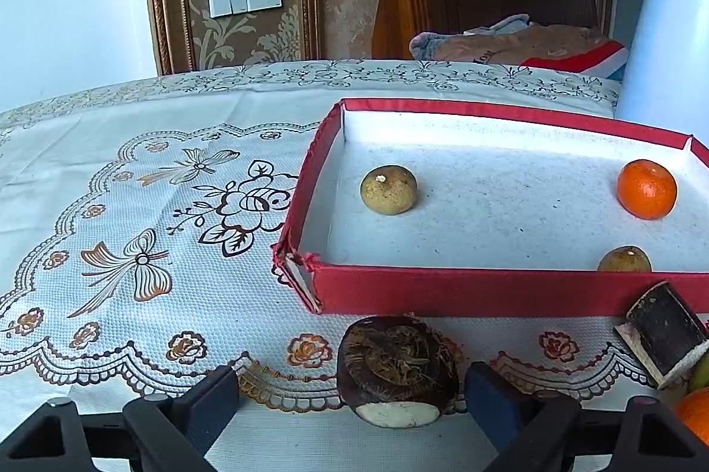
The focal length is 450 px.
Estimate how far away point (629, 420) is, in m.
0.08
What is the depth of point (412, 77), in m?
0.49
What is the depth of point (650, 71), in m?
0.34
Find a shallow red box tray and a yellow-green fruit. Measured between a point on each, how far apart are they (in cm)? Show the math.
Shallow red box tray: at (510, 221), depth ≈ 24.6 cm
Yellow-green fruit: at (387, 189), depth ≈ 23.4 cm
Gap in the image plane ≈ 7.4 cm
Depth gap = 24.6 - 23.4 = 1.2 cm
Distance = sqrt(gap in the image plane^2 + depth gap^2) = sqrt(7.4^2 + 1.2^2) = 7.5 cm
